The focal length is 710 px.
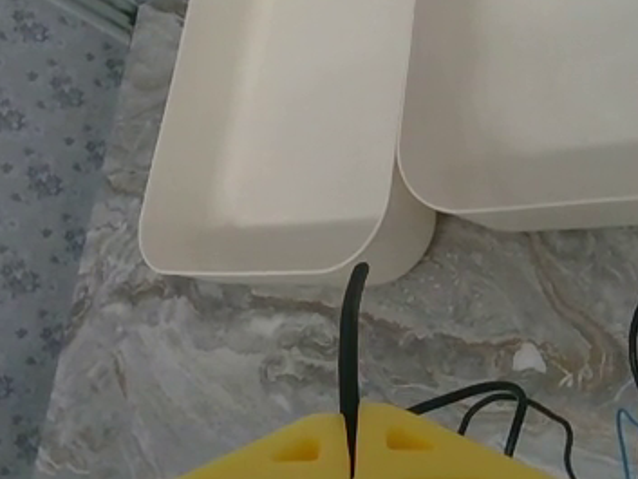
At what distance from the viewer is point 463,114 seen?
488 mm

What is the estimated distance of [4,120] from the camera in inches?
31.39

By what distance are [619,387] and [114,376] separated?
471mm

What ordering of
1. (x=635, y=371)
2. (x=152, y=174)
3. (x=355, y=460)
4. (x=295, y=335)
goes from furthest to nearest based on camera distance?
(x=152, y=174)
(x=295, y=335)
(x=635, y=371)
(x=355, y=460)

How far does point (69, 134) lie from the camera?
860 mm

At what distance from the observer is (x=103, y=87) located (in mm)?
899

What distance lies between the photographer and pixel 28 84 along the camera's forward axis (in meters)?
0.822

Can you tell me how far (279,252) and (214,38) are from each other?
0.220m

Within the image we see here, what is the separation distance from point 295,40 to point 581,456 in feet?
1.407

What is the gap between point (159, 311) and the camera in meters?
0.674

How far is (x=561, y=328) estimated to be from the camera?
1.391 ft

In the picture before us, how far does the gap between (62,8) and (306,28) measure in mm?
384

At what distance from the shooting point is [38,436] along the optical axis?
0.812m

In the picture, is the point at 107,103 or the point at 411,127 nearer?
the point at 411,127

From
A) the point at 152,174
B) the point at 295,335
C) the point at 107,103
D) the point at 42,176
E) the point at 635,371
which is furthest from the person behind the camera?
the point at 107,103

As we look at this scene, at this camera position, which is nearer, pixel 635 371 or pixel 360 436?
pixel 360 436

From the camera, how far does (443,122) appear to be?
1.550 feet

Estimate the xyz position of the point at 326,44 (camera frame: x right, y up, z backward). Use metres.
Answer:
(0.006, 0.174, -0.618)

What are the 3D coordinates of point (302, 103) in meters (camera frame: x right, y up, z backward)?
(-0.014, 0.120, -0.618)

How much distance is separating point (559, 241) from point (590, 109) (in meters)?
0.087

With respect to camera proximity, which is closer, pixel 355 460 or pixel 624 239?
pixel 355 460

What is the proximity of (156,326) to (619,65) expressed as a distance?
0.456 metres

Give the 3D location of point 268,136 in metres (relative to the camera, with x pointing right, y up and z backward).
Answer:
(-0.046, 0.094, -0.637)
